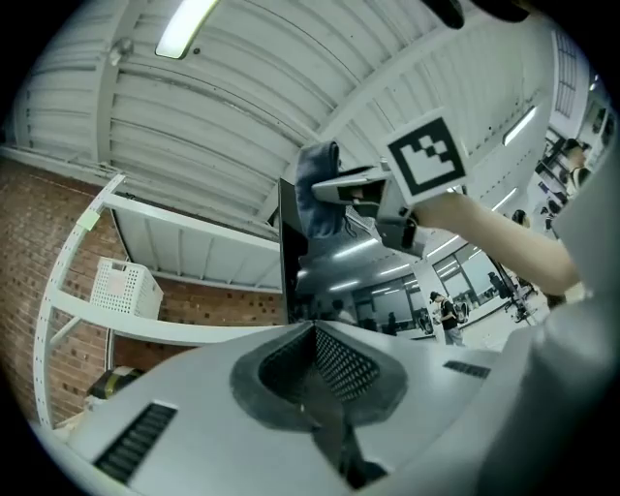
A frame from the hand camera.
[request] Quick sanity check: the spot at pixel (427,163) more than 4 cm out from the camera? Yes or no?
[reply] yes
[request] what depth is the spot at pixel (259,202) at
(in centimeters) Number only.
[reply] 168.3
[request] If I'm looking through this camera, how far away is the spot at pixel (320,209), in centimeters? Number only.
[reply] 19.7
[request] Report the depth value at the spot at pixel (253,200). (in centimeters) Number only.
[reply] 162.9
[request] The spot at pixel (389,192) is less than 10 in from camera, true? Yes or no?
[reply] yes
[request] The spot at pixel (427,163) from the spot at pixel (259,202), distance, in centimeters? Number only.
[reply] 181.8
